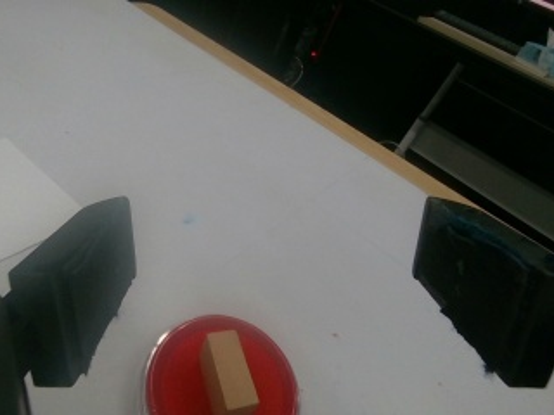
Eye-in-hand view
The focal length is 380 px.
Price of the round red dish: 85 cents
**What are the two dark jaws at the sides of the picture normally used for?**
Gripping and picking up objects

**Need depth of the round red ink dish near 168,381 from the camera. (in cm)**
17.5cm

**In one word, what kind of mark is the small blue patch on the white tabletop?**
Smudge

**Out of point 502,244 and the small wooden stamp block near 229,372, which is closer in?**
point 502,244

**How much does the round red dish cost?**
85 cents

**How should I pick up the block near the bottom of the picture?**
Grasp it gently by its opposite long sides and lift it straight up.

